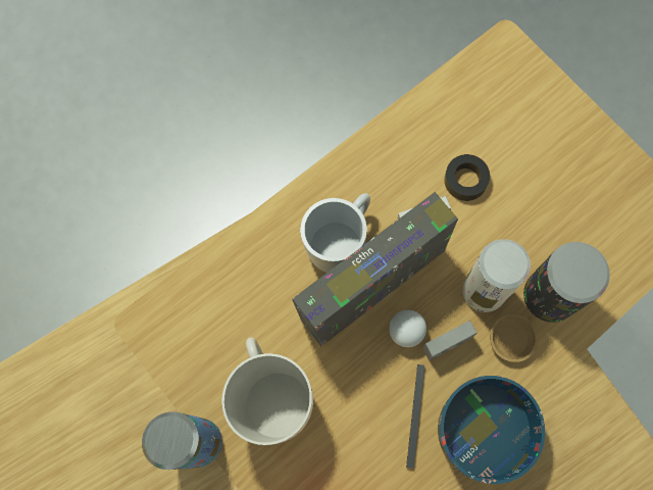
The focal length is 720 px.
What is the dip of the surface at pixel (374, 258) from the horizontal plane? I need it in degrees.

0

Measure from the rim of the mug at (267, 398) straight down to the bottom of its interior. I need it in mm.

98

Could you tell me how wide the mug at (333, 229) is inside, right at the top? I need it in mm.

65

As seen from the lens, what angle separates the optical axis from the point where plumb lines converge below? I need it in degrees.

16

